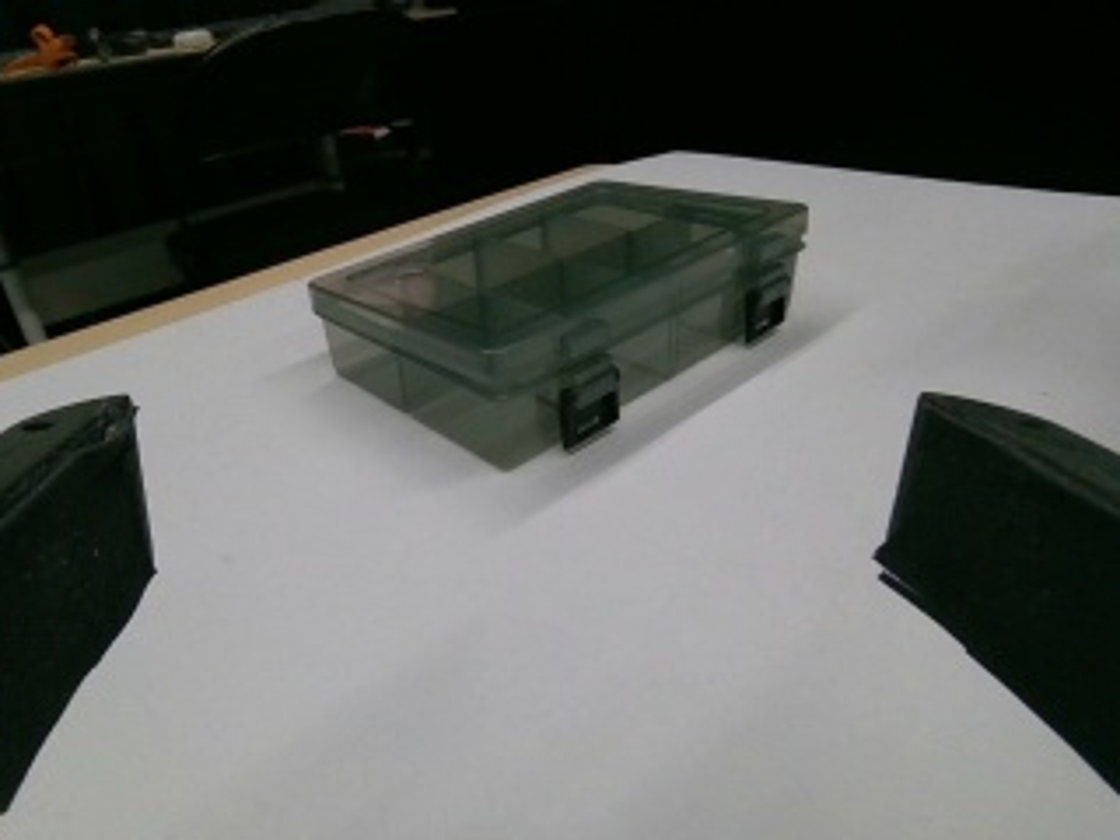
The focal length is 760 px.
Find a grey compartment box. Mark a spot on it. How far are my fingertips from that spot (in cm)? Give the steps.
Where the fingertips would meet: at (532, 433), depth ≈ 11.2 cm
Grey compartment box: at (446, 348), depth ≈ 27.6 cm
Forward = object depth - fingertip depth = 27.6 - 11.2 = 16.4 cm
Right of the fingertips ≈ -1.7 cm
Down from the fingertips ≈ -2.8 cm
Straight-line distance = √(forward² + right² + down²) = √(16.4² + (-1.7)² + (-2.8)²) = 16.7 cm
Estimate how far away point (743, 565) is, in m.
0.229
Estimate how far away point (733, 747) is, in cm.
17.7
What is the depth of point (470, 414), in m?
0.285
